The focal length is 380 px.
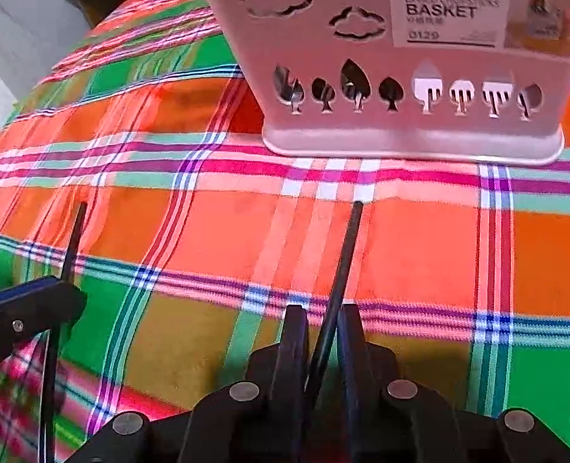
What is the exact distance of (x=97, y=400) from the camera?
0.136 m

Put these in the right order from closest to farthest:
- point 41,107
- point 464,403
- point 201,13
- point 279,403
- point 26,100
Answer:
point 279,403 → point 464,403 → point 201,13 → point 41,107 → point 26,100

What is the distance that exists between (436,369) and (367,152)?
96mm

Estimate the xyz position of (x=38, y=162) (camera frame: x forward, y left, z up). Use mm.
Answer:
(251, 198, 53)

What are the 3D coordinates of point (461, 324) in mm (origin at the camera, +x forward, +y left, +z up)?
(111, -57, -31)

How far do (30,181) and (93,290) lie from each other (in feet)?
0.462

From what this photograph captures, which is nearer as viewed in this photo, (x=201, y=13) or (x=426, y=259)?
(x=426, y=259)

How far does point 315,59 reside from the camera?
0.131 meters

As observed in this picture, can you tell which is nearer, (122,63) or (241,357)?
(241,357)

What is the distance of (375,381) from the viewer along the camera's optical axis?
8.2 cm

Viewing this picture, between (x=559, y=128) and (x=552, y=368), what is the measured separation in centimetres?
10.4

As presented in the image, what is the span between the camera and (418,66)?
12.0cm

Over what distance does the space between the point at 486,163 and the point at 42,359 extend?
229 mm

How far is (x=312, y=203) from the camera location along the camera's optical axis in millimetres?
155

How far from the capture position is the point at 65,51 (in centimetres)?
109.2

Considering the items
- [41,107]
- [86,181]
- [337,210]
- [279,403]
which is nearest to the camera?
[279,403]

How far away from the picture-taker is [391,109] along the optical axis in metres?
0.142

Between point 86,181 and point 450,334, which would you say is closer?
point 450,334

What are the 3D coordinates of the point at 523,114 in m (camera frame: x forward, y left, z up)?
(0.122, -0.094, 0.047)

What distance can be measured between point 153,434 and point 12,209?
245 millimetres

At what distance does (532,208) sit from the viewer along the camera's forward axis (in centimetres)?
12.3

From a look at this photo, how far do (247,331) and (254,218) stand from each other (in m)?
0.049

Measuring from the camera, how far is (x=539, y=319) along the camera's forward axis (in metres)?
0.103
